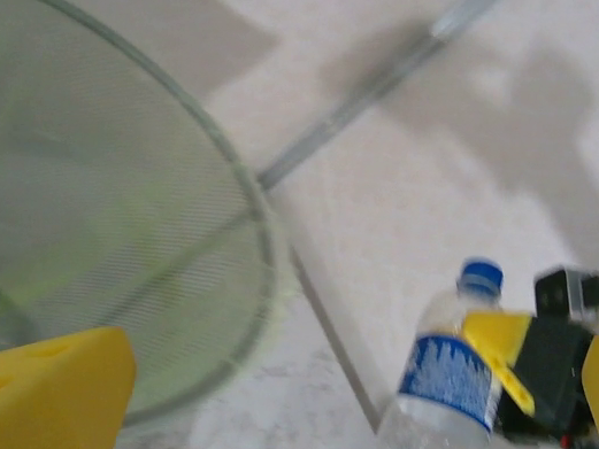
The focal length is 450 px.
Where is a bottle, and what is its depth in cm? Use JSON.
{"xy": [436, 427], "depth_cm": 24.9}
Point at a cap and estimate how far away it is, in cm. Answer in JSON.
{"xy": [482, 276], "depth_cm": 31.9}
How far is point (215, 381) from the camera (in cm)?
20.4
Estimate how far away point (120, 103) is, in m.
0.321
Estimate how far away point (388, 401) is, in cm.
81.2
